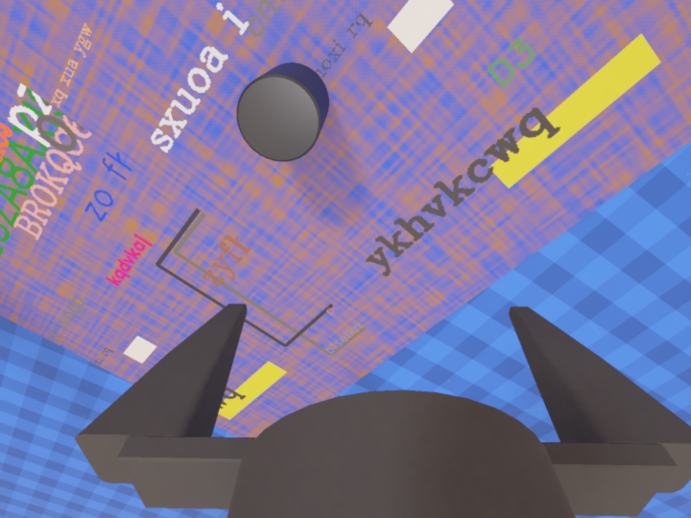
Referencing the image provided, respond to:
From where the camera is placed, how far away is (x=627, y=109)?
0.18m

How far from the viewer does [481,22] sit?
16.4 cm

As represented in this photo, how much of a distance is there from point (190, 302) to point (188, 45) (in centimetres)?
14.9

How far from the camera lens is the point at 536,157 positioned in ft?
0.63

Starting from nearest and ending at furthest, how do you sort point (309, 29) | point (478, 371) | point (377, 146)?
point (309, 29), point (377, 146), point (478, 371)

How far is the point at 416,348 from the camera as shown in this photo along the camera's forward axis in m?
0.27

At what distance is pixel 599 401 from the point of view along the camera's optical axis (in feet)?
0.34

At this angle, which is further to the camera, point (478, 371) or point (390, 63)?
point (478, 371)

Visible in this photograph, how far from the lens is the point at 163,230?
0.23 metres

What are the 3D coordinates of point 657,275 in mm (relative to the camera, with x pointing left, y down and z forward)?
(-179, 10, 226)

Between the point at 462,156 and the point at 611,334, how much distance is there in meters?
0.16

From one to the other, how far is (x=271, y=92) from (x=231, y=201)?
0.08m

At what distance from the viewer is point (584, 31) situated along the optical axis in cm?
16.3

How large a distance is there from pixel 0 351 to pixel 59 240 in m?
0.13

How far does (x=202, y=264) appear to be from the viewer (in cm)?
23.6

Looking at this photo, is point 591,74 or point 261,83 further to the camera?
point 591,74

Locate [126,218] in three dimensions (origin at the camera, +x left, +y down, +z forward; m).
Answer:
(0.124, -0.023, 0.222)
